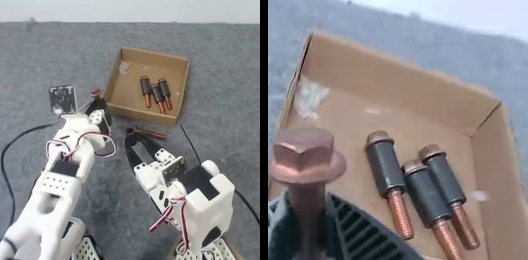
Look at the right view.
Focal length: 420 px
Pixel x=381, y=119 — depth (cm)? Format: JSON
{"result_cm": 34.4}
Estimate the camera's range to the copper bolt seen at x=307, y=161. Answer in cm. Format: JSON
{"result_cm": 10.1}
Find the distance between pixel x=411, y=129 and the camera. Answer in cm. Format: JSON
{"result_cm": 35.1}
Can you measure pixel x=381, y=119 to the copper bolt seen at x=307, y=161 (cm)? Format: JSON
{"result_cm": 24.3}
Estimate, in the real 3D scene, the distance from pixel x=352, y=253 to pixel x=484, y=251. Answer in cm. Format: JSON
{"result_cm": 22.6}
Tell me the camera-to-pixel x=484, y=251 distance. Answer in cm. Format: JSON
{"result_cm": 30.3}
